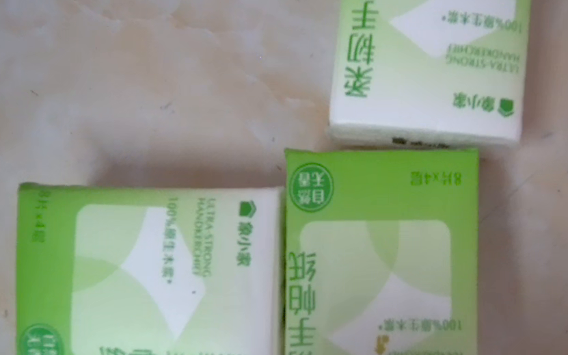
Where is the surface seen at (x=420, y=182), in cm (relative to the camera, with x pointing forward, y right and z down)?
(12.0, 3.7, 0.1)

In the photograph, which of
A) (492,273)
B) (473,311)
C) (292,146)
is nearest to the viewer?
(473,311)

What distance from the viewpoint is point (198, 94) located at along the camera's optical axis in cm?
16.8

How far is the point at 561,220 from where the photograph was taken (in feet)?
0.441

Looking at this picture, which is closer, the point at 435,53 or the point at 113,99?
the point at 435,53

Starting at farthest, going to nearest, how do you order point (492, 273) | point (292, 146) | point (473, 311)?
point (292, 146)
point (492, 273)
point (473, 311)

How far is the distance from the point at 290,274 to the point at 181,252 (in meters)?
0.030

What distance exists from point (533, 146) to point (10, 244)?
0.582 ft

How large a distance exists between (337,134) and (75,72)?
9.7 cm

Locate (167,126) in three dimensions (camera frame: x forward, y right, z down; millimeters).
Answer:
(169, -37, -14)

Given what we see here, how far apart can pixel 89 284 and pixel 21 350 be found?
1.01 inches

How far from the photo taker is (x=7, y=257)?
17.4 centimetres

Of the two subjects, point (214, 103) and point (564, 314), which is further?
point (214, 103)

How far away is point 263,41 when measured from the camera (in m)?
0.166

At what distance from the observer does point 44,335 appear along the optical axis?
136 mm

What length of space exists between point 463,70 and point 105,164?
0.119 meters

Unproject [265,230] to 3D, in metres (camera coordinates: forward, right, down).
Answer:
(0.128, -0.004, 0.014)

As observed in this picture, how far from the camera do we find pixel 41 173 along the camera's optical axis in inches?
6.93

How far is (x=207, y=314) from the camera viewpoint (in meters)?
0.126

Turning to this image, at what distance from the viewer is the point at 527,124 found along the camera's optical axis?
0.142 meters

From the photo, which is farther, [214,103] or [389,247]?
[214,103]

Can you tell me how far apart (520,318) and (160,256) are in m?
0.110

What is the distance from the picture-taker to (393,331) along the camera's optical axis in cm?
11.4
